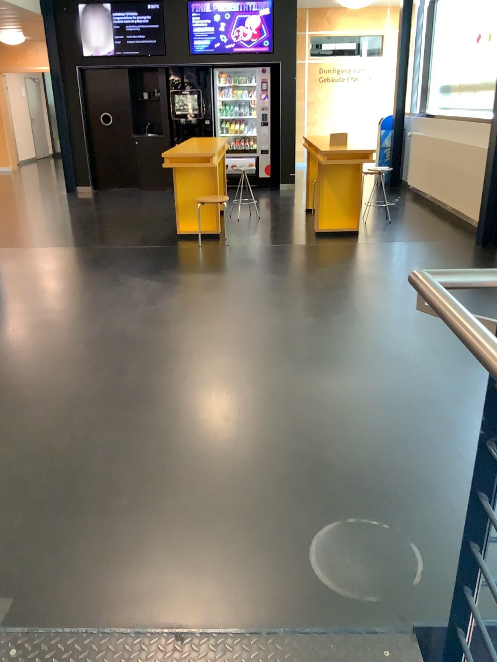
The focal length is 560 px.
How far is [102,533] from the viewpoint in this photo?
188cm

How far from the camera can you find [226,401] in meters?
2.72

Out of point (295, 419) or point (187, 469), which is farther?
point (295, 419)

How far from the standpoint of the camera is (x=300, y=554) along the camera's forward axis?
179 cm

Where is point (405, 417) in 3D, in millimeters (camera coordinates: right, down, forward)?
(707, 388, 2534)

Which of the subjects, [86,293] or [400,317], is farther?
[86,293]

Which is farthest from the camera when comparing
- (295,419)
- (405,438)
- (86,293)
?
(86,293)

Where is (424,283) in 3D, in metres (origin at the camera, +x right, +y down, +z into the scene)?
(0.36, -0.10, 1.15)

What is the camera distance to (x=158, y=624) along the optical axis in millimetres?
1562

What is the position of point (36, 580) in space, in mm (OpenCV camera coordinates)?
(-636, 751, 1702)

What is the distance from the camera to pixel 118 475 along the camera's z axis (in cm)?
218

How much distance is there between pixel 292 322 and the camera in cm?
367

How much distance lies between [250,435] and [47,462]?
32.9 inches

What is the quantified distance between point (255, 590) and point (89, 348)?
203 centimetres

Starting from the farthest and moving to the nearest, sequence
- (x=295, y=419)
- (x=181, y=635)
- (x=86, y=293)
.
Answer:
(x=86, y=293) > (x=295, y=419) > (x=181, y=635)

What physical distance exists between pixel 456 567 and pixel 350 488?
69 cm

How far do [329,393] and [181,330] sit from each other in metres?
1.19

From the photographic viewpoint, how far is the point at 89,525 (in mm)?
1919

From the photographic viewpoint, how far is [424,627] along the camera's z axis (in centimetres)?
155

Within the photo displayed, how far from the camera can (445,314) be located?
38.6 inches

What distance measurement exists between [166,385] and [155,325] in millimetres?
871

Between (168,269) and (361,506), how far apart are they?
3256 mm

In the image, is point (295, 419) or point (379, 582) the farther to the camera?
point (295, 419)
